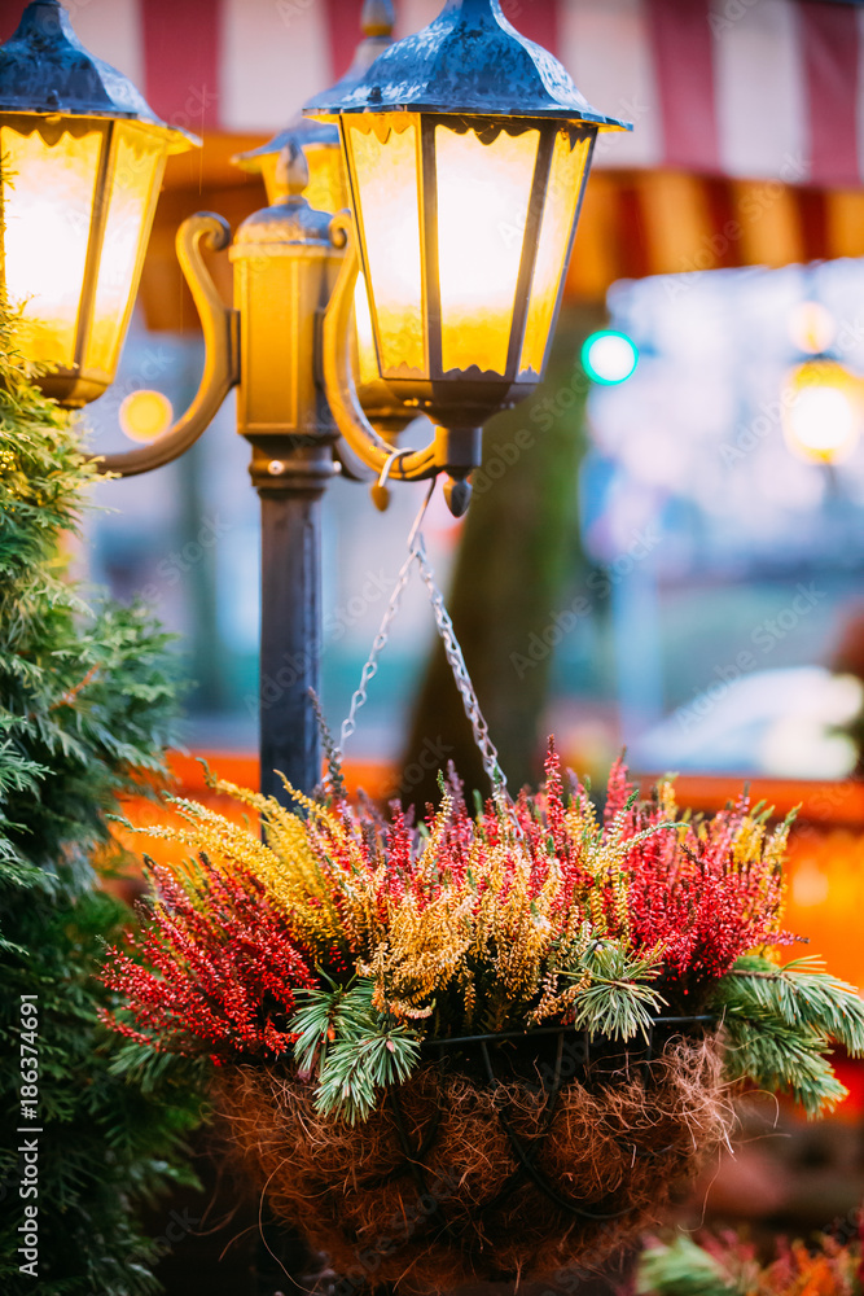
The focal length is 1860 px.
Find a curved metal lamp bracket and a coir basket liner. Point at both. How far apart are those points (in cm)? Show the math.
Curved metal lamp bracket: at (343, 377), depth ≈ 149.4 cm
Coir basket liner: at (485, 1155), depth ≈ 121.9 cm
Difference in the image plane ≈ 55.9 cm
Depth difference = 149.4 - 121.9 = 27.5 cm
Straight-line distance = √(difference in the image plane² + depth difference²) = √(55.9² + 27.5²) = 62.3 cm
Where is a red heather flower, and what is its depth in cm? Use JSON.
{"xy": [207, 967], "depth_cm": 126.8}
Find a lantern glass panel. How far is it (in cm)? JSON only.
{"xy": [390, 233], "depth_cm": 136.4}
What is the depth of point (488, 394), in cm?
137.2
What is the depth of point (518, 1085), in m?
1.233
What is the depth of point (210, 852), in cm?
131.7
